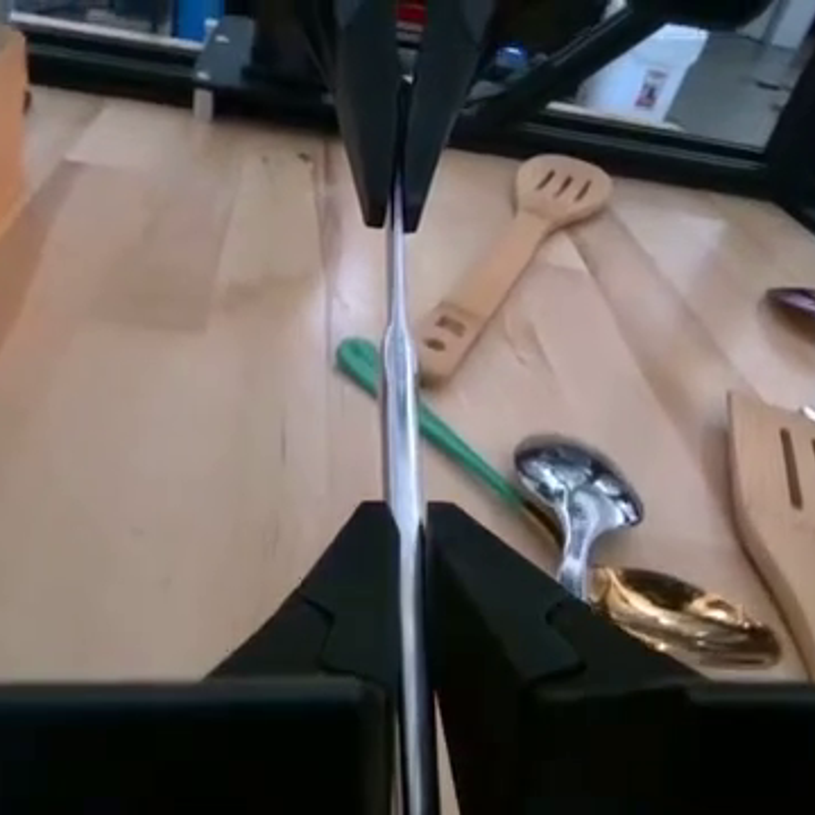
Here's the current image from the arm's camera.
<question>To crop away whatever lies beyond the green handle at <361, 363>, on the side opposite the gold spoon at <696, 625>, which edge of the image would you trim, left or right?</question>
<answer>Left.</answer>
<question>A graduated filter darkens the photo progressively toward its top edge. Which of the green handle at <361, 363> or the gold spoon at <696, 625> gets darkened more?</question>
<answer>The green handle.</answer>
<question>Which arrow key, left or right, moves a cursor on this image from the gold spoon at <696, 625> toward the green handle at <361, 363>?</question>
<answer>Left.</answer>
